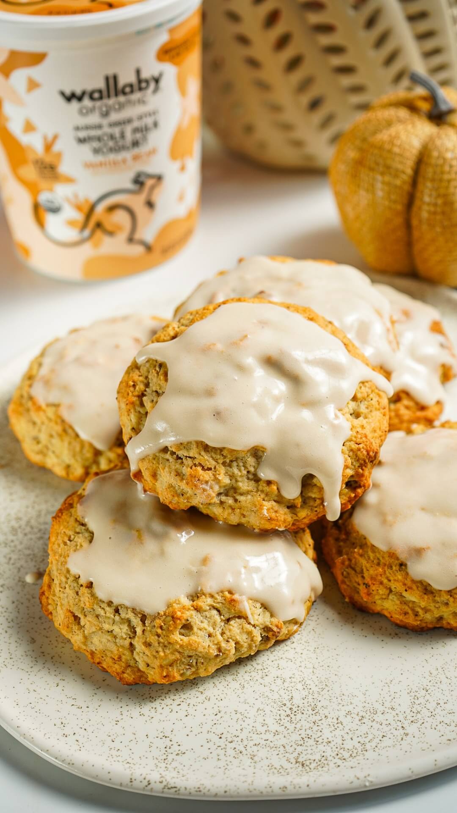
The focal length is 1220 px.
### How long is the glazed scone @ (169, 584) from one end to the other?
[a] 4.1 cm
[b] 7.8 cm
[b]

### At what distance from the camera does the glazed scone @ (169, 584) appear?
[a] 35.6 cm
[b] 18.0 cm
[a]

